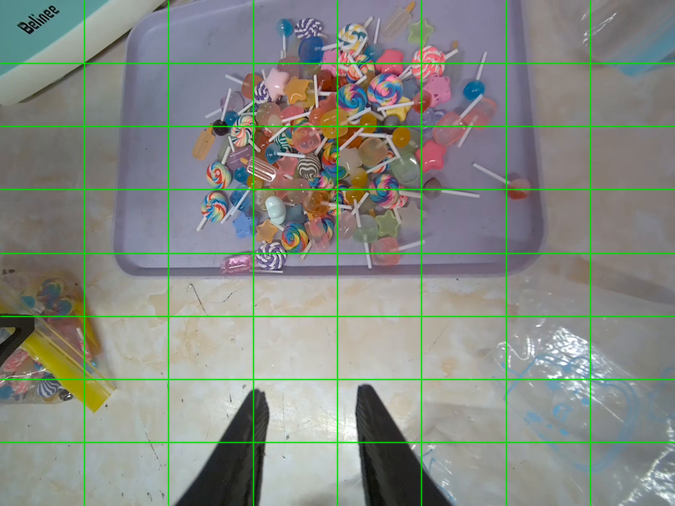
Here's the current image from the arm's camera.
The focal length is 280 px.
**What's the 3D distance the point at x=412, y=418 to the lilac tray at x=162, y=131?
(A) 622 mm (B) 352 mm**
B

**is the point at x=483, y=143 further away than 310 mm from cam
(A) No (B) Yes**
A

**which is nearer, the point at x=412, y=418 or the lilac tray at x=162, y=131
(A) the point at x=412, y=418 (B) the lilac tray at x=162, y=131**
A

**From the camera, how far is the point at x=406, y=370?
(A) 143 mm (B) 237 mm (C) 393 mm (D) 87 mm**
B

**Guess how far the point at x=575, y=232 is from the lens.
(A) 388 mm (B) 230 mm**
B

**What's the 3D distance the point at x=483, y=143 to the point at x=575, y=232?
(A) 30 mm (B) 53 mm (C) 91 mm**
C

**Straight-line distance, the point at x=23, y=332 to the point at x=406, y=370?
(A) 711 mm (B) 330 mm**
B

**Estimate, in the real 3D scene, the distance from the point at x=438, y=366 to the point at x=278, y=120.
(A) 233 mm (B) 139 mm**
A

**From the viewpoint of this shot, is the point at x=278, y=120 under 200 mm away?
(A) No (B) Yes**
A

